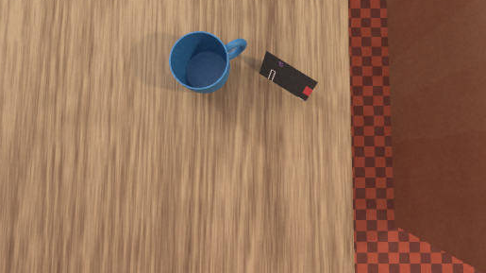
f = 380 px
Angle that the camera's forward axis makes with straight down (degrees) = 5
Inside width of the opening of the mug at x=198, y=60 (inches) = 2.8
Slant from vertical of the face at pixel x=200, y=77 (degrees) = 90
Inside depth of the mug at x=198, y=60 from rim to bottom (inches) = 2.5
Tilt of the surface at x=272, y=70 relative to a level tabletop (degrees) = 72
